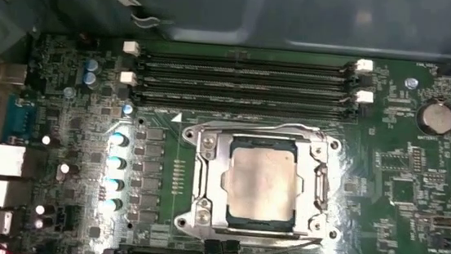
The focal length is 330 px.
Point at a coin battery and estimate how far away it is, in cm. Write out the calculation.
Location: (435, 117)
Endpoints: (428, 103), (443, 134)
Apparent span = sqrt((443 - 428)**2 + (134 - 103)**2) = 34 px
True span ~ 2.2 cm
Depth = focal length * true span / apparent span = 330 * 2.2 / 34 = 21.4 cm
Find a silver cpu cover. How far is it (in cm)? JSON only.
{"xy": [208, 176], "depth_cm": 20.0}
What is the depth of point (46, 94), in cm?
21.4
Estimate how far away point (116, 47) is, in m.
0.219
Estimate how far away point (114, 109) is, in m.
0.210
